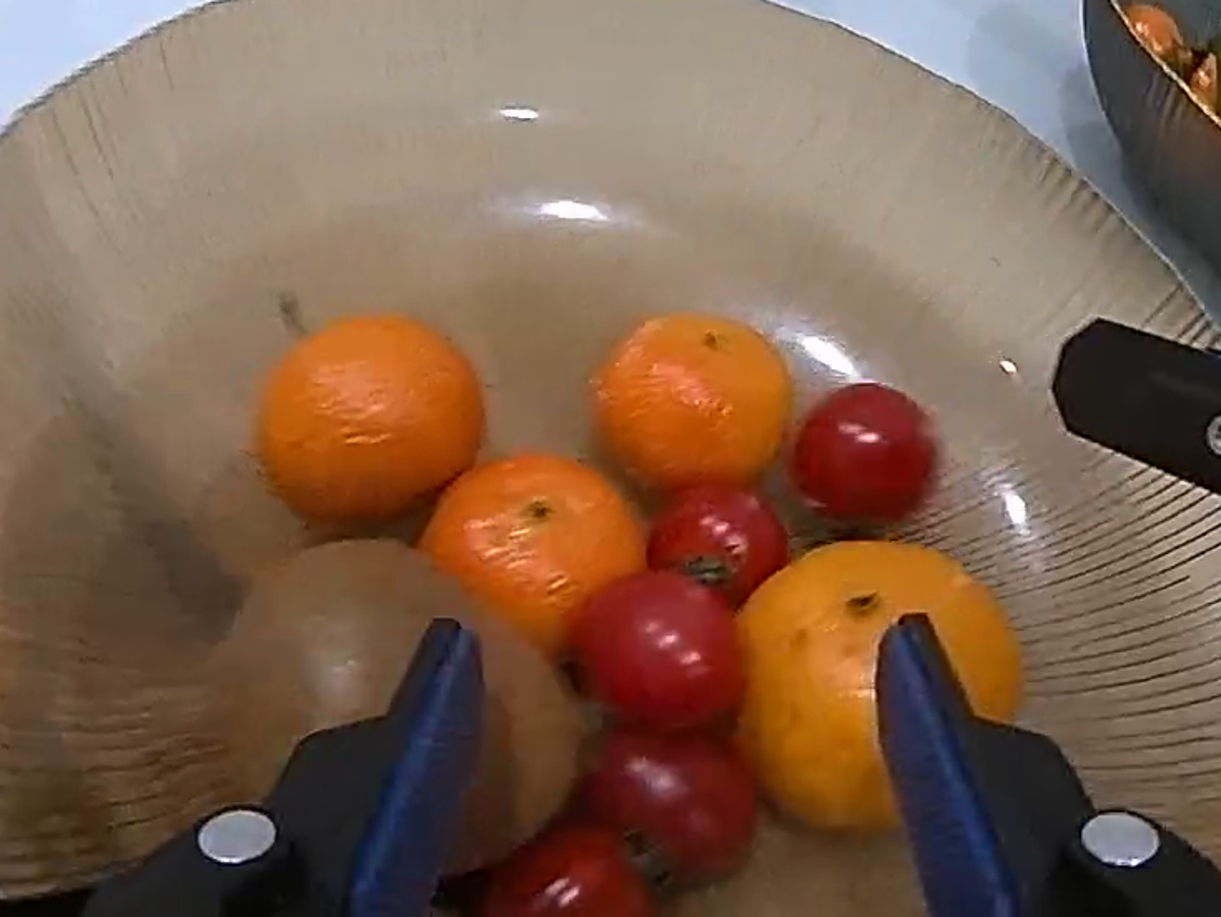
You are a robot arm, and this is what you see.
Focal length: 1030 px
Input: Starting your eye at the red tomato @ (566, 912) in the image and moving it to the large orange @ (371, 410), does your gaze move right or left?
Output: Left.
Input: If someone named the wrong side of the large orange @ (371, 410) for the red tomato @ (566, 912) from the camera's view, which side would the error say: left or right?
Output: Left.
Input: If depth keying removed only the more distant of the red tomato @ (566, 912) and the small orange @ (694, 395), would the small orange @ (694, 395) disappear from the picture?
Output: Yes.
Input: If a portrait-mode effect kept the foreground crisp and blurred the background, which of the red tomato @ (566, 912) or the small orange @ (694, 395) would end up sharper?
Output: The red tomato.
